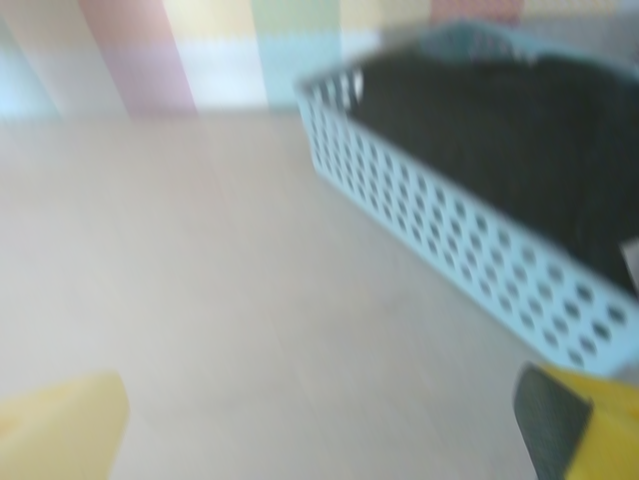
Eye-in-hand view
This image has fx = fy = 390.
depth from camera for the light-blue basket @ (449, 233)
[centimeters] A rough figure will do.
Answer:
25 cm
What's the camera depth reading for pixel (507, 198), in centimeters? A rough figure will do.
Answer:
26 cm
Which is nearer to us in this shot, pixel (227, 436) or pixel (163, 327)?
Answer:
pixel (227, 436)
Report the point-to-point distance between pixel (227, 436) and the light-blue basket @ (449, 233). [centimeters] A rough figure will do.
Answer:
18 cm
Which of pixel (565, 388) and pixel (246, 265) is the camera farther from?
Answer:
pixel (246, 265)
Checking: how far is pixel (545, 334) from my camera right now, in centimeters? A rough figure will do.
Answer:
22 cm
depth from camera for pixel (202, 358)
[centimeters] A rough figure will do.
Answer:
25 cm
